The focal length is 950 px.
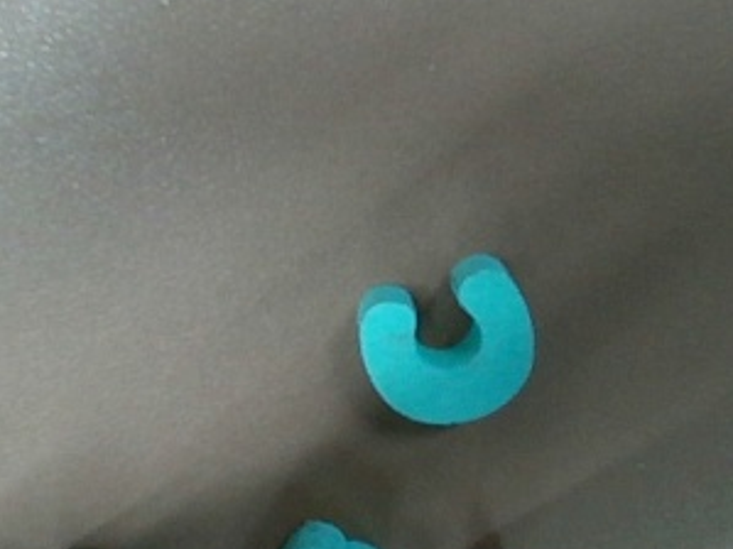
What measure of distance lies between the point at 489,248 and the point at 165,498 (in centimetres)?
6.3

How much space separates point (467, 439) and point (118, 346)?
5.4cm

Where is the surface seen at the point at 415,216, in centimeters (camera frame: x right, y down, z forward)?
(0.7, -0.8, 13.6)

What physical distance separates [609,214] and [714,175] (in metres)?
0.016

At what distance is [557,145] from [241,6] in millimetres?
48

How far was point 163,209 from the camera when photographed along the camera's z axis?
0.135 meters

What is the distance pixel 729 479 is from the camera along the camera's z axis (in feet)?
0.488

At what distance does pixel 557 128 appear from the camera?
13.3 cm

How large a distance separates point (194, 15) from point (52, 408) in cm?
6.2

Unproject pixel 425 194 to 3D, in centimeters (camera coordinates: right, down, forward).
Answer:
(0.8, -1.1, 13.5)

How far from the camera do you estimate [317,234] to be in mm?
137

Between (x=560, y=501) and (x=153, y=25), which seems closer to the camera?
(x=153, y=25)

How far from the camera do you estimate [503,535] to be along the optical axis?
15.1cm

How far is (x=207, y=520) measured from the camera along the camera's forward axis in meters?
0.149

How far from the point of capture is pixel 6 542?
149mm

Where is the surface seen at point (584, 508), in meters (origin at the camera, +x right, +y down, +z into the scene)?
(0.034, 0.036, 0.150)

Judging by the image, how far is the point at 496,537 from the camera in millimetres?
151

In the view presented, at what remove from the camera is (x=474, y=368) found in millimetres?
136
